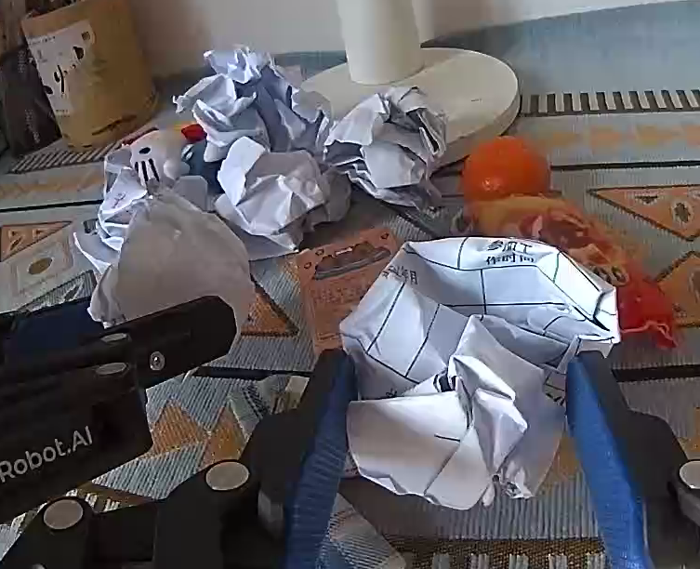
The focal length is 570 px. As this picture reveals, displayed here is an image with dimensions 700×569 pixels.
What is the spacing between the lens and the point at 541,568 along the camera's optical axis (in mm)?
136

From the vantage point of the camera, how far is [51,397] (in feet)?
0.335

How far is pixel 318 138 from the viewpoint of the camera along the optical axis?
0.277m

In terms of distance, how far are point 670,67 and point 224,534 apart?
1.244 feet

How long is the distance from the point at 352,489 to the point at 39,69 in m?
0.419

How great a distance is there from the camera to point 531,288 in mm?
119

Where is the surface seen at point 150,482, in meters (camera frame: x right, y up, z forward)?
(-0.073, -0.071, 0.189)

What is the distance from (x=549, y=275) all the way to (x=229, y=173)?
0.557 ft

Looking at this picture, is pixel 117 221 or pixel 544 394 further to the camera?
pixel 117 221

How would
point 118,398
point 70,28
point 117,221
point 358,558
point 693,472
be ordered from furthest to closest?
point 70,28
point 117,221
point 358,558
point 118,398
point 693,472

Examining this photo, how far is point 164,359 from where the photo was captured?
152mm

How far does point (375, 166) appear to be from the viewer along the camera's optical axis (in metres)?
0.243

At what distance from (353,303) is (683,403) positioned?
4.61 inches

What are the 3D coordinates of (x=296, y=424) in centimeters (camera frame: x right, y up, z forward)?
(-1.0, -2.4, 9.6)

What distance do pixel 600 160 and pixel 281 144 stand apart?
16.2 cm

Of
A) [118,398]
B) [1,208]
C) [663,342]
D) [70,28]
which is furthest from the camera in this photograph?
[1,208]

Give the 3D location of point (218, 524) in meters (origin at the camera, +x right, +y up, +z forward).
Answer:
(-0.019, -0.033, 0.073)

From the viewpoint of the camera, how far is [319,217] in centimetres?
25.7

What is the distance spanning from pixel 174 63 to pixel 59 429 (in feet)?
1.476

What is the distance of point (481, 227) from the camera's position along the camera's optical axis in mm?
212

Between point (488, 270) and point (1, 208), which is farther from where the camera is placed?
point (1, 208)

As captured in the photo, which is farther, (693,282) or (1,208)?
(1,208)

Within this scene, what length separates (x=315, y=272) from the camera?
0.725ft
